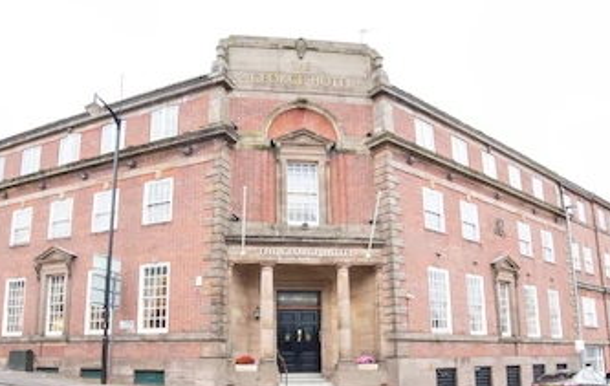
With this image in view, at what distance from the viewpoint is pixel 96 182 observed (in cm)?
2262

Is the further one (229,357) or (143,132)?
(143,132)

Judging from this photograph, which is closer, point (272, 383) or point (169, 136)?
point (272, 383)

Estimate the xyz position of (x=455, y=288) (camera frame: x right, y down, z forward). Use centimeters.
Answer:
(677, 436, 2277)

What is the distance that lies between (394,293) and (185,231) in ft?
28.1

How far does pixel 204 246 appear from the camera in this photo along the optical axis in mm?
18988

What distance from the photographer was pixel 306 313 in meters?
20.5

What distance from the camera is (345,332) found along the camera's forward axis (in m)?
18.4

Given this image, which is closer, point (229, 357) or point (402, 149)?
point (229, 357)

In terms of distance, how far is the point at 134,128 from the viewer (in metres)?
22.7

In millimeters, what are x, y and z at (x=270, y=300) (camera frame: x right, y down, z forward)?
(-1324, 4045, 18309)

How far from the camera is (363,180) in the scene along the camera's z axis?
2156 cm

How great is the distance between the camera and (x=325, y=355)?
19.7 meters

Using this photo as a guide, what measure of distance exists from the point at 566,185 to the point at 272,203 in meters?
23.8

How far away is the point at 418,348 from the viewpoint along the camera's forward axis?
64.2 ft

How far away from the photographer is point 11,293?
2300 cm

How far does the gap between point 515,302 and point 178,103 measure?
19.2 metres

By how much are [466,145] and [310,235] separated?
11.6m

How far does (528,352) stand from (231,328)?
15.9 m

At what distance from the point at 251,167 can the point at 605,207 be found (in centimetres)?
3182

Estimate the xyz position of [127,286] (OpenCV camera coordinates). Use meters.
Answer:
(-7.38, 3.86, 20.03)
